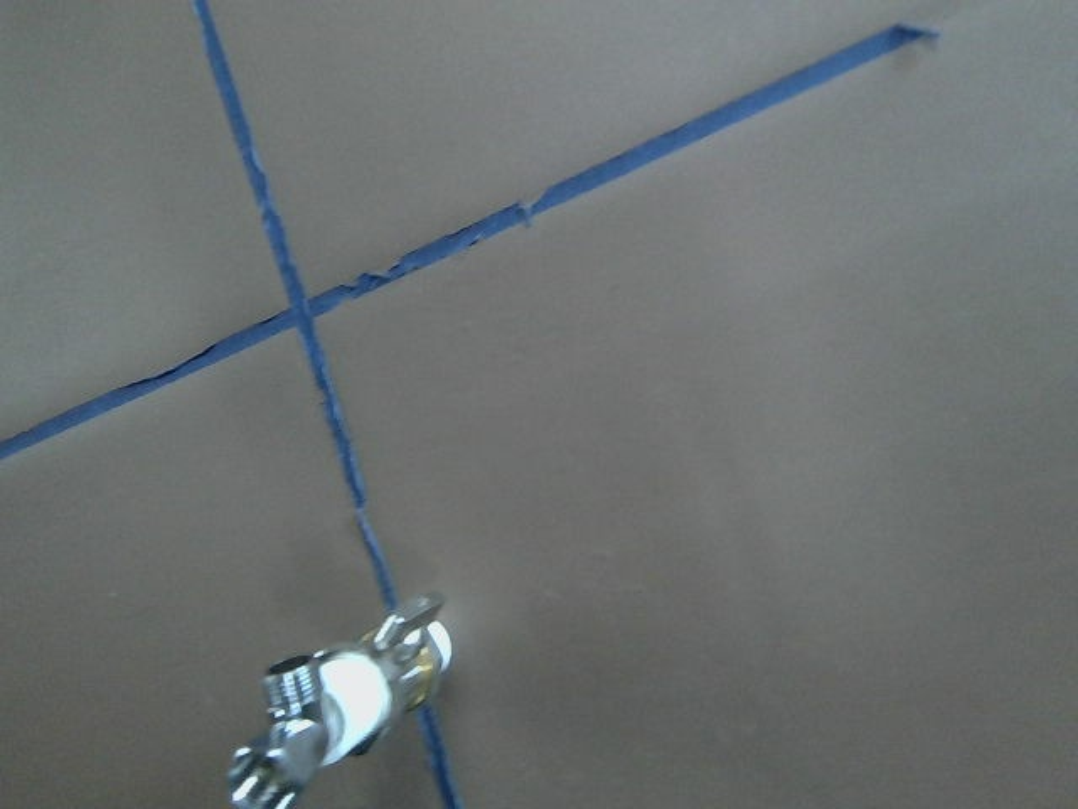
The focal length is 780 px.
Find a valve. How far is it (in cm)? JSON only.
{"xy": [334, 700], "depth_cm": 27.7}
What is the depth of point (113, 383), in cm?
42.6
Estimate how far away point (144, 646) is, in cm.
41.4
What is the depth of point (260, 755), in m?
0.252
